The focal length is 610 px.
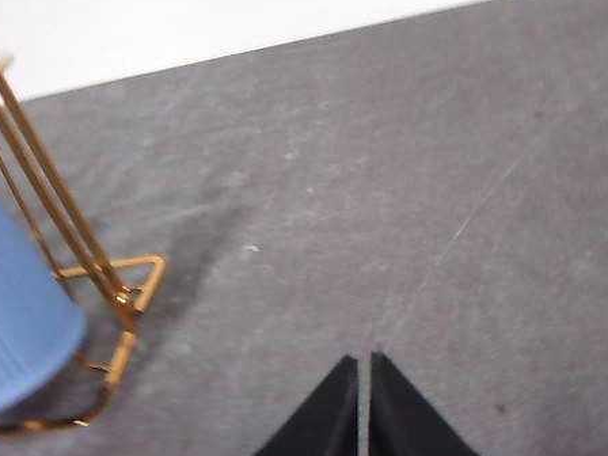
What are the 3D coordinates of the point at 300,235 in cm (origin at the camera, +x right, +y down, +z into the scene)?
(-0.2, 0.5, 38.4)

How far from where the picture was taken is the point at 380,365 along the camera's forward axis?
115 millimetres

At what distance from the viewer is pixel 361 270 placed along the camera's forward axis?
0.339 metres

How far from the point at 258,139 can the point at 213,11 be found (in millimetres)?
257

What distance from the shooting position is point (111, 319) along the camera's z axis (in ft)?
1.219

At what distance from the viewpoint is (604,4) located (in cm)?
54.5

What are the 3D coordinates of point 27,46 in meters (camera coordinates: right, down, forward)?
(-0.322, -0.213, 0.757)

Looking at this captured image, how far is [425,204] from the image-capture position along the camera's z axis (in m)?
0.372

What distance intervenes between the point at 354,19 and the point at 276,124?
22.2 cm

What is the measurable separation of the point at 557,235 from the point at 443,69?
0.850ft

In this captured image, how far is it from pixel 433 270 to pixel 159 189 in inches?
10.07

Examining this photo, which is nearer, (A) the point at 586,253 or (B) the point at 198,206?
(A) the point at 586,253

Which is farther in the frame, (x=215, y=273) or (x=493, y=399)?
(x=215, y=273)

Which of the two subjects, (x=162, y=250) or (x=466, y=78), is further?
(x=466, y=78)

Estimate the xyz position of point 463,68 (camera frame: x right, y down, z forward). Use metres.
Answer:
(0.138, -0.138, 0.520)

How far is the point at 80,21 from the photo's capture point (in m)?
0.730

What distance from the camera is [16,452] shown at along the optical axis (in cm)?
30.8

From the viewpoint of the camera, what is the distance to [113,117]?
66.3cm

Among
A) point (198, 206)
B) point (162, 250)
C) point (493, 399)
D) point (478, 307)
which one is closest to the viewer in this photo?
point (493, 399)

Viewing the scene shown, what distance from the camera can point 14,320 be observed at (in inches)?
10.56

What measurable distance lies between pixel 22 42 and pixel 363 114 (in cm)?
47.0

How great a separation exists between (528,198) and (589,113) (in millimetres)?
104

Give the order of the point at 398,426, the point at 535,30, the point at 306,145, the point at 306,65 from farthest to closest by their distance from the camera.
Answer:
the point at 306,65, the point at 535,30, the point at 306,145, the point at 398,426
